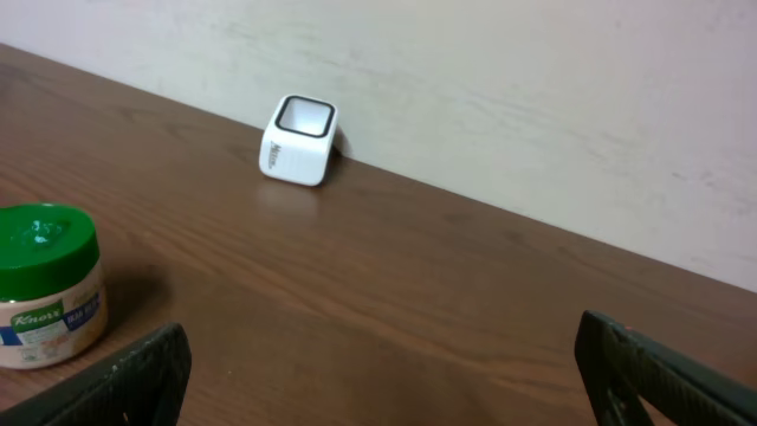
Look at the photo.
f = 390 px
- the jar L/R of the fingertips: left
- the jar offset from fingertips along pointing direction (millimeters): 100
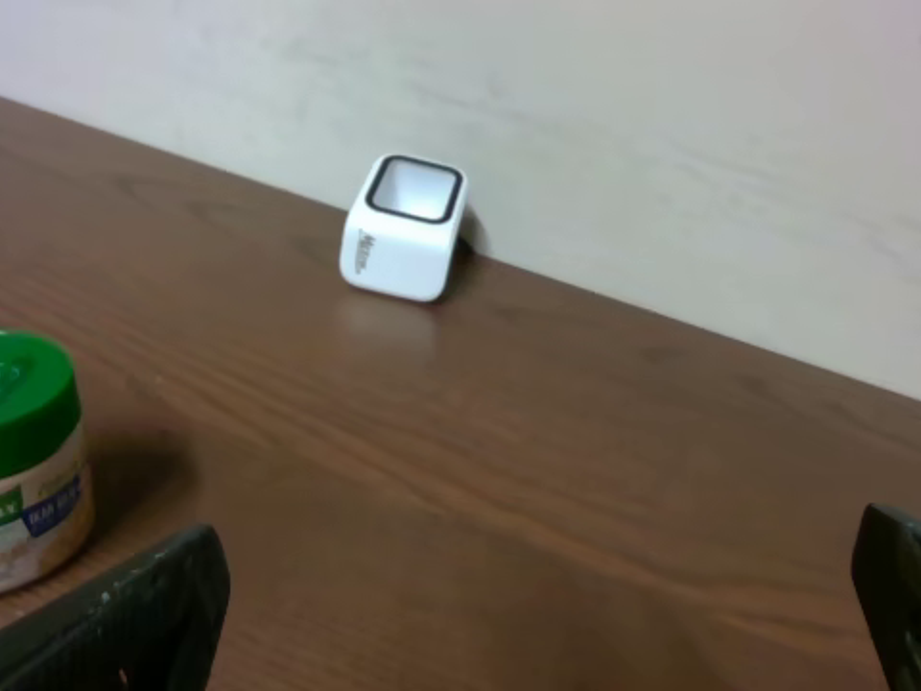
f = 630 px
- the jar L/R of the fingertips: left
- the jar offset from fingertips along pointing direction (millimeters): 100
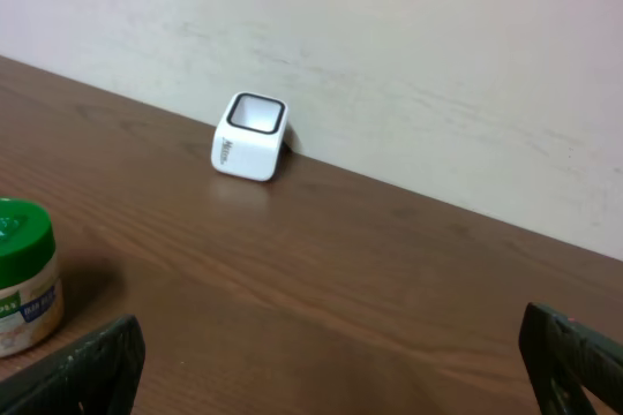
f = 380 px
- the jar L/R of the fingertips: left
- the jar offset from fingertips along pointing direction (millimeters): 100
